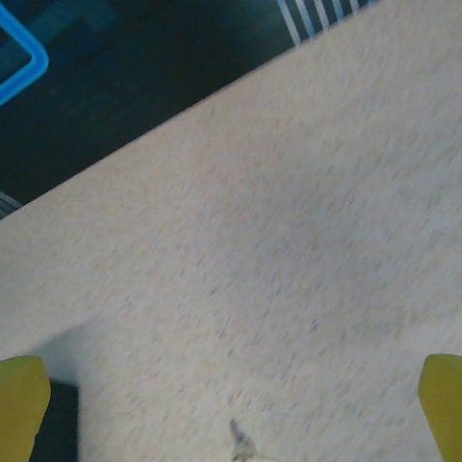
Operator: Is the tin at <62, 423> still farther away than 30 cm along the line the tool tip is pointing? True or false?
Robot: False
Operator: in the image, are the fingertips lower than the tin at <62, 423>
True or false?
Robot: False
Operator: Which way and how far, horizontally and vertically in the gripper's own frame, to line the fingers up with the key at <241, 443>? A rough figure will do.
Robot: Right: 0.01 m, then down: 0.19 m
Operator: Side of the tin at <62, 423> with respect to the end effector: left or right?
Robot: Left
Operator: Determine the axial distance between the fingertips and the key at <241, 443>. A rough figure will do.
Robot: 0.11 m
